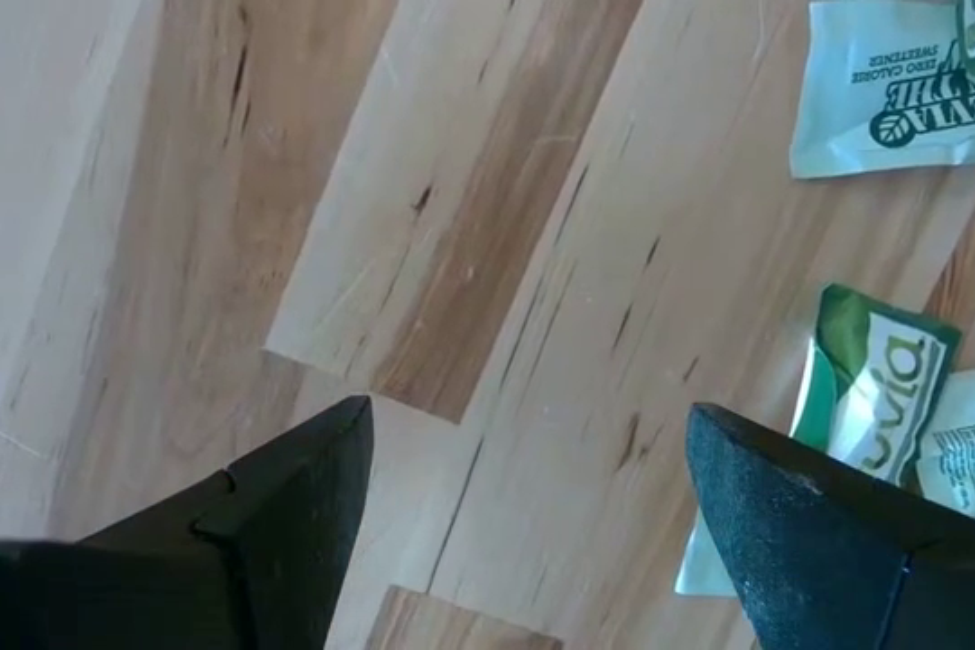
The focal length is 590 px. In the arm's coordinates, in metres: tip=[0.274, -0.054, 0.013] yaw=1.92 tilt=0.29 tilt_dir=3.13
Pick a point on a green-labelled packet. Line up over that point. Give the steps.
Green-labelled packet: pixel (882, 352)
Going straight down, the gripper lands at: (524, 412)
Error right in the image ≈ 0.077 m
Error up in the image ≈ 0.013 m
Image right, in the arm's axes = (cos(yaw), sin(yaw)) = (cos(1.92), sin(1.92)) = (-0.342, 0.940)
Image up, in the arm's axes = (-sin(yaw), cos(yaw)) = (-0.940, -0.342)
Move = error right * image right + error up * image up = 0.077 * (-0.342, 0.940) + 0.013 * (-0.940, -0.342) = (-0.039, 0.068) m
New position = tip + move = (0.274, -0.054) + (-0.039, 0.068) = (0.235, 0.014) m
Length of the move = sqrt((-0.039)^2 + 0.068^2) = 0.078 m
Lined up before the move (within 0.02 m)? 0.078 >= 0.02, so no
